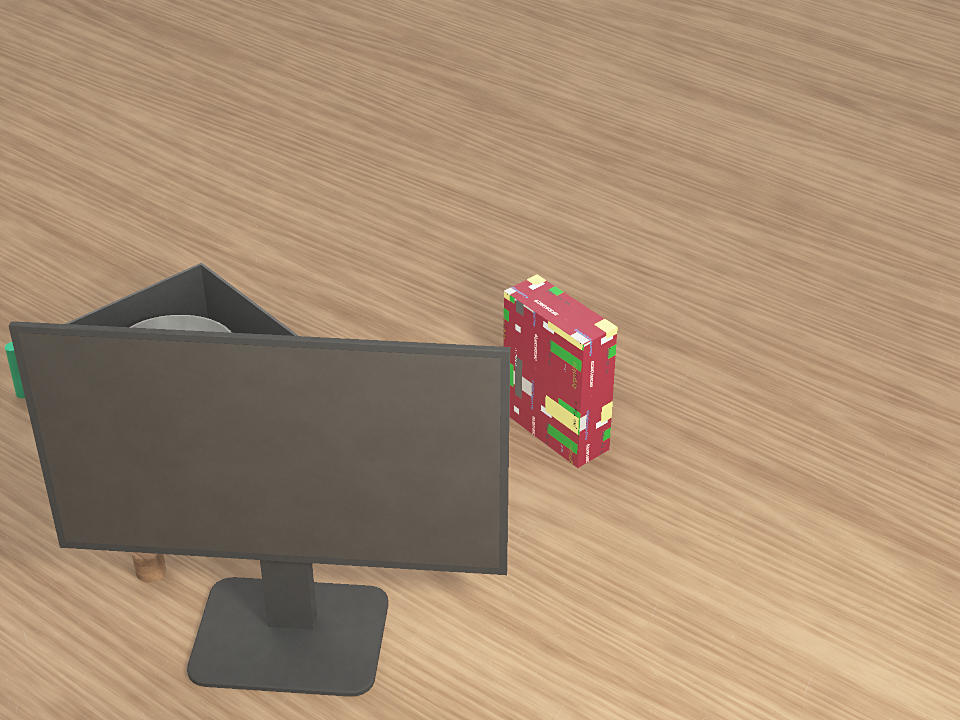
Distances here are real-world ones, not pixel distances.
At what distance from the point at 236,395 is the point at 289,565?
0.260m

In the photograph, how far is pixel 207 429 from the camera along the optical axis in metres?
1.671

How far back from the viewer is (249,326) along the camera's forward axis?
2.240 meters

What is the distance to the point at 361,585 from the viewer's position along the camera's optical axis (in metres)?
1.923

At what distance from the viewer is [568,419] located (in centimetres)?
207.5

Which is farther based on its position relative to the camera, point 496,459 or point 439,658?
point 439,658

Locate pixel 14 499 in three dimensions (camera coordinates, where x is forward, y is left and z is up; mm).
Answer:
(2060, 612, -184)

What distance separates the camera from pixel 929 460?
2.119 meters

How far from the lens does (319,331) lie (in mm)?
2351

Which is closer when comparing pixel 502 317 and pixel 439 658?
pixel 439 658

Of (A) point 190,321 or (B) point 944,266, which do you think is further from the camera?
(B) point 944,266

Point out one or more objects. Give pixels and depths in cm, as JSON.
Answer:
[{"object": "box", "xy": [560, 369], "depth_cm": 204.2}]

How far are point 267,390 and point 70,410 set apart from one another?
8.69 inches

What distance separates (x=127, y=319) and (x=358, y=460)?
2.256ft

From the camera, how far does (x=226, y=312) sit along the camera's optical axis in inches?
89.76

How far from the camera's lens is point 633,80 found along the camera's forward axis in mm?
2979

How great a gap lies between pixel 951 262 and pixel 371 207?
0.947m

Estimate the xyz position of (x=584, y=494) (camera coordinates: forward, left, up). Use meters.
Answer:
(2.067, -0.138, -0.177)
